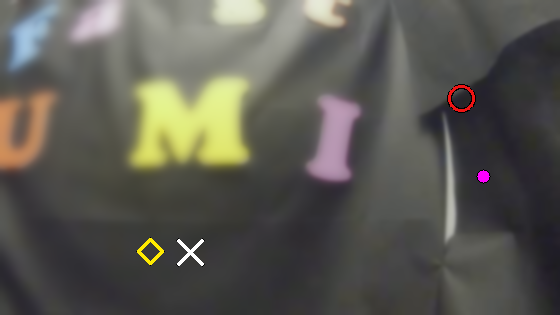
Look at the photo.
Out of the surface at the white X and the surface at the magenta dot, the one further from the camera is the surface at the white X.
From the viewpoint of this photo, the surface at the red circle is 83 cm away.
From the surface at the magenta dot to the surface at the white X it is 91 cm.
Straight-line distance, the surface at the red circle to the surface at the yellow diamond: 110 cm.
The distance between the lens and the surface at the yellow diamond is 99 cm.
